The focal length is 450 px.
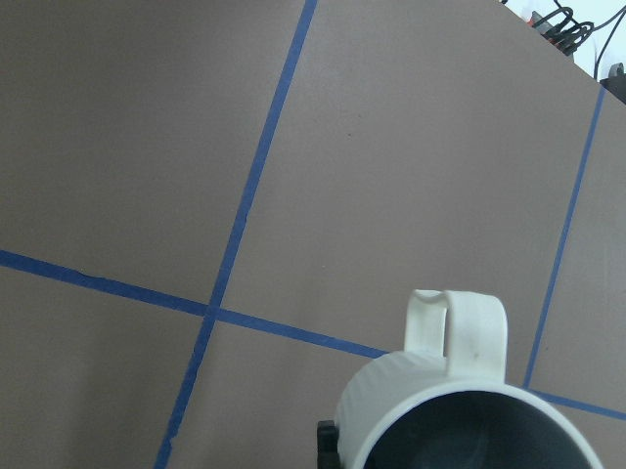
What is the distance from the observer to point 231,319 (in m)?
0.373

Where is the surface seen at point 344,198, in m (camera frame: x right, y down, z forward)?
(0.029, -0.035, 0.417)

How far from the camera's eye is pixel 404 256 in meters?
0.451

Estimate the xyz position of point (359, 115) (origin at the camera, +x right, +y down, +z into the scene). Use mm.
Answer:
(43, -113, 421)

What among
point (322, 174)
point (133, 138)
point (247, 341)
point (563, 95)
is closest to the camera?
point (133, 138)

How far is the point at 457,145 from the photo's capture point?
1.563ft

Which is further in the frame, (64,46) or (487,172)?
(487,172)

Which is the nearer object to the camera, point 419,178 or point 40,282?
point 40,282

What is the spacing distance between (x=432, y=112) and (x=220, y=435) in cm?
36.0

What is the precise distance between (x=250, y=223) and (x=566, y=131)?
419mm

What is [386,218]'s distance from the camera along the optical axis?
0.439 m

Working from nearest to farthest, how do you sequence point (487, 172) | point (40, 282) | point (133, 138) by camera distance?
point (40, 282) < point (133, 138) < point (487, 172)

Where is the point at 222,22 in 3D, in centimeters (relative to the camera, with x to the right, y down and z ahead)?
(-7.2, -17.1, 36.1)

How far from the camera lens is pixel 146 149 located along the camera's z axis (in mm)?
339

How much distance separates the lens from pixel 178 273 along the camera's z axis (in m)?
0.353

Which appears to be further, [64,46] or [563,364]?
[563,364]

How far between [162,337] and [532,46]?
0.503 metres

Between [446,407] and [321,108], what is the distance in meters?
0.279

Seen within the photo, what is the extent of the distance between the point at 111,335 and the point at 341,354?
199mm

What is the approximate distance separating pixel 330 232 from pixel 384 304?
0.093m

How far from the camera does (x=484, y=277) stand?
501 millimetres

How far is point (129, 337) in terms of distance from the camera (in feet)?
1.111

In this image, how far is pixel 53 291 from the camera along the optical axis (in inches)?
12.40
